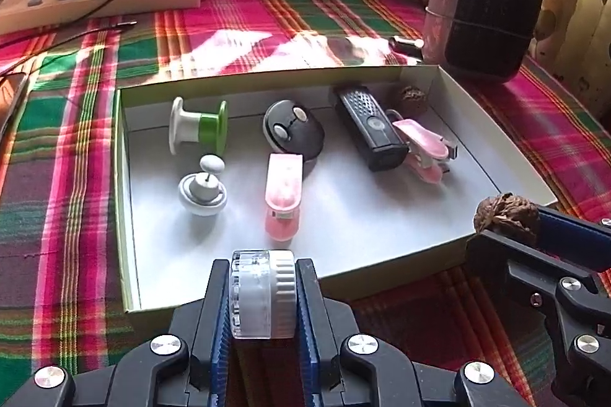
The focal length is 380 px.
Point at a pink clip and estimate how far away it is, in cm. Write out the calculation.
Position in the image: (284, 190)
Edges: (281, 241), (285, 154)
Apparent span = √((285 − 281)² + (241 − 154)²) = 87 px
Real span ≈ 4.7 cm
Depth = focal length × real span / apparent span = 380 × 4.7 / 87 = 20.5 cm
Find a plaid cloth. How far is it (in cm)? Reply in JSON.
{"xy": [43, 285], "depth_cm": 16.5}
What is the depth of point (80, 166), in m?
0.221
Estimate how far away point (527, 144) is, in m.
0.279
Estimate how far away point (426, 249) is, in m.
0.154
